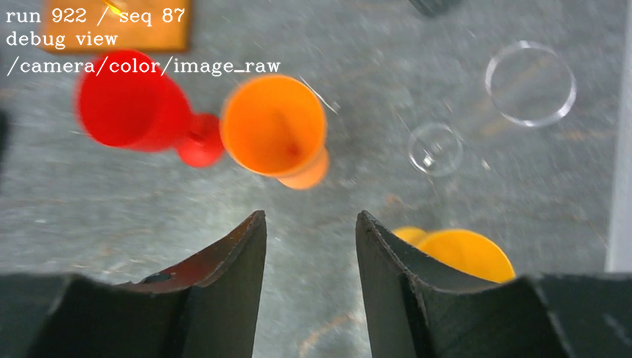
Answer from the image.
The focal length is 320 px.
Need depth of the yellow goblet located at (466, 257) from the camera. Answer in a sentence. Seen from the camera, the yellow goblet located at (466, 257) lies at a depth of 23.9 centimeters.
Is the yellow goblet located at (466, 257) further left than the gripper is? no
